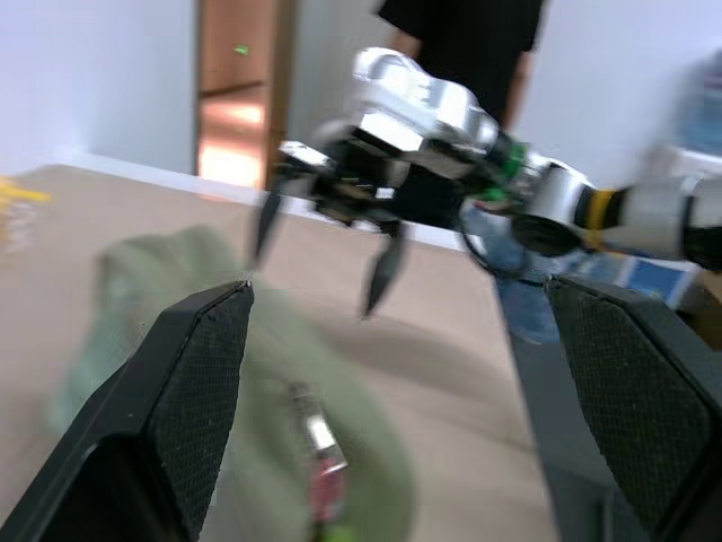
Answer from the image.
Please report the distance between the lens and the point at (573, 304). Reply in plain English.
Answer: The depth is 9.1 cm.
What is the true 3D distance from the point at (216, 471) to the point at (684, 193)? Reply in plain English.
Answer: Roughly 38.3 cm.
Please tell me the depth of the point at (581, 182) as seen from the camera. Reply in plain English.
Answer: Roughly 40.2 cm.
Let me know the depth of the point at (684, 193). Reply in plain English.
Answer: About 33.4 cm.
